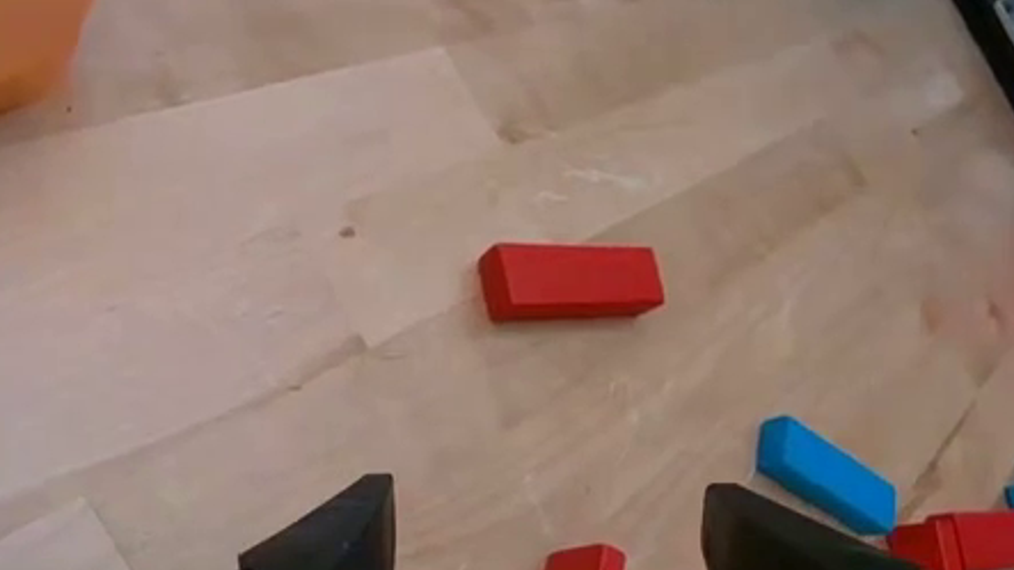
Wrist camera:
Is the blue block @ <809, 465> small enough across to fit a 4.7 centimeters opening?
Yes
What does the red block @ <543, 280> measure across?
The physical width of the red block @ <543, 280> comes out to 2.7 centimeters.
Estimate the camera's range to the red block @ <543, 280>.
The distance from the camera to the red block @ <543, 280> is 26.9 centimeters.
